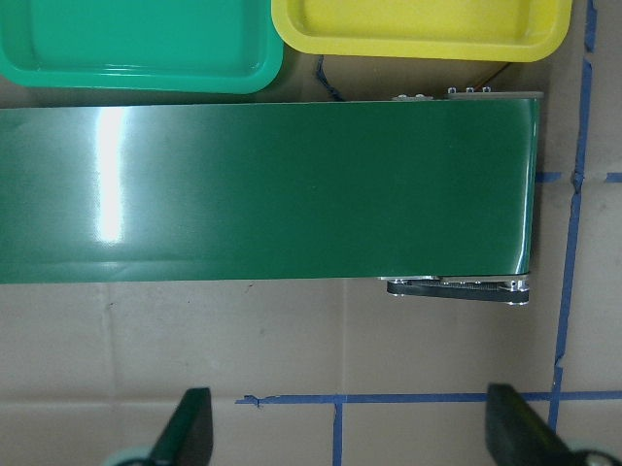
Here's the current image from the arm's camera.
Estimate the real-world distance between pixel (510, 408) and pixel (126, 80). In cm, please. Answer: 40.3
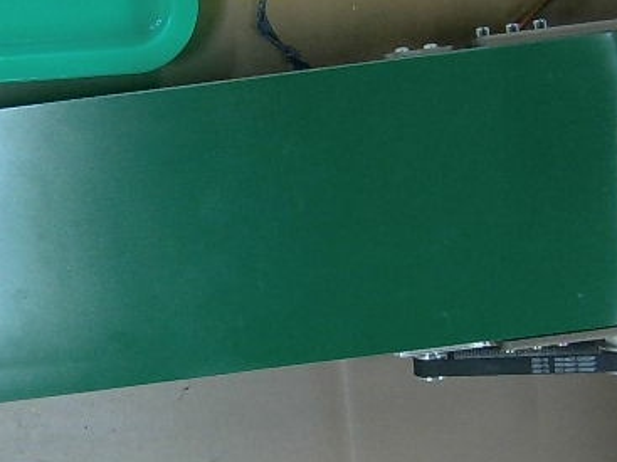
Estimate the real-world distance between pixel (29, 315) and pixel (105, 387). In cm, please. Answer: 5.4
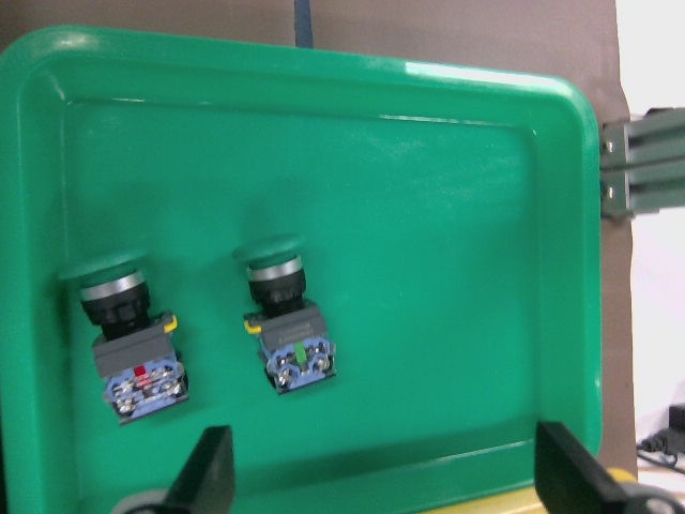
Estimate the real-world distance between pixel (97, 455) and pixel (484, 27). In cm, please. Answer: 33.9
